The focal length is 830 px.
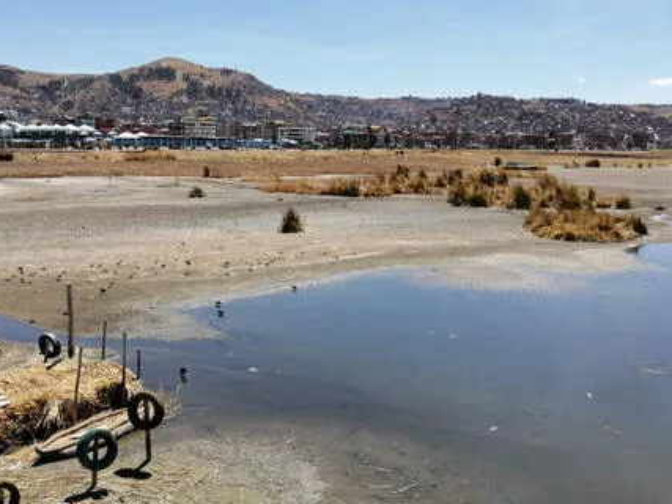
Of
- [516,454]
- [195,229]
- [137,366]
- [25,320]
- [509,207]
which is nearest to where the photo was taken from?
[516,454]

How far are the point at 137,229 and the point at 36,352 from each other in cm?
1618

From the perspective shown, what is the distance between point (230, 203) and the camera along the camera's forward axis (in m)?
38.9

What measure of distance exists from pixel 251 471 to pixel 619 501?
393 centimetres

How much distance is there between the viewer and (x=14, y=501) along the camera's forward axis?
7.55m

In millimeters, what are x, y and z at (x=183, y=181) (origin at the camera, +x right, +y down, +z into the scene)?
(-9775, -4492, 52739)

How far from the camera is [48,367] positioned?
1160cm

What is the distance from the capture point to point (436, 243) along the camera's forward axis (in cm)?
2807

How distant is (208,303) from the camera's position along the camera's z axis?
1819 centimetres

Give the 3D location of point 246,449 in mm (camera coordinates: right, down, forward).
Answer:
(-1088, 2396, 10039)

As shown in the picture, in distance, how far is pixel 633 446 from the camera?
10529 mm

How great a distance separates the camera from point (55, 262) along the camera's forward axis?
72.5ft

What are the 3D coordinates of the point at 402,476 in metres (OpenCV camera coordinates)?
(0.73, 2.50, 9.34)

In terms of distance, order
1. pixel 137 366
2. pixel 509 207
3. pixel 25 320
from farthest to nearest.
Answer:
pixel 509 207, pixel 25 320, pixel 137 366

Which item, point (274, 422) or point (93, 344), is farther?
point (93, 344)

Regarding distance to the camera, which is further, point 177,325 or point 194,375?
point 177,325

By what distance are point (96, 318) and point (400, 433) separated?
8.02m

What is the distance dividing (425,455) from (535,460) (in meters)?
1.27

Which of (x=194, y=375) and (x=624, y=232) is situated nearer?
(x=194, y=375)

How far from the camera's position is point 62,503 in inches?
333

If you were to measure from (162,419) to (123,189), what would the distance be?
121ft

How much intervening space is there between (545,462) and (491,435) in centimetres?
92

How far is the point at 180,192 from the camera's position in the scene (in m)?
44.5
